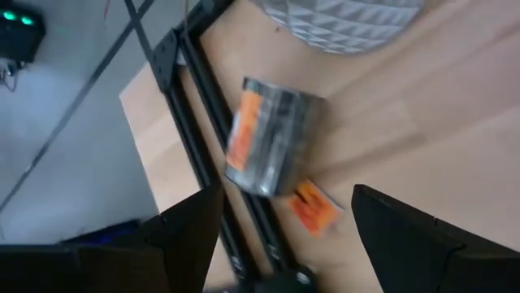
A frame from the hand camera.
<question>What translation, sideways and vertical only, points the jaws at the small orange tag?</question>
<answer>Right 4.2 cm / down 9.0 cm</answer>
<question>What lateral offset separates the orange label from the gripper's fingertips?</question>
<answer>Left 2.5 cm</answer>
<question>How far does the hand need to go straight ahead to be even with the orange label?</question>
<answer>10.9 cm</answer>
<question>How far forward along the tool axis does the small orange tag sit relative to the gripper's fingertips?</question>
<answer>14.0 cm</answer>
